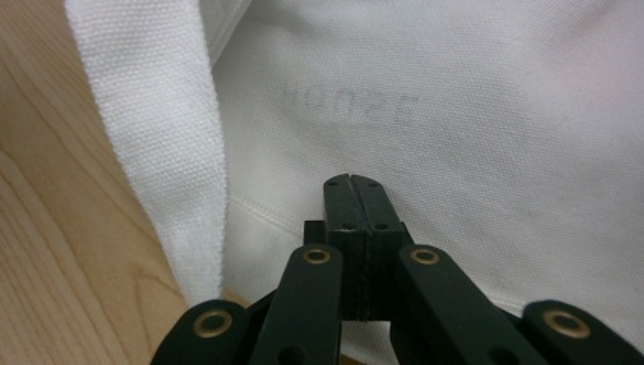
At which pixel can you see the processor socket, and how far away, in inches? no processor socket in this image
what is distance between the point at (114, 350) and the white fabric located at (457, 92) 4.9 in
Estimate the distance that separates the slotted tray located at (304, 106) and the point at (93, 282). no slotted tray in this image
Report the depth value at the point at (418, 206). 4.1 in
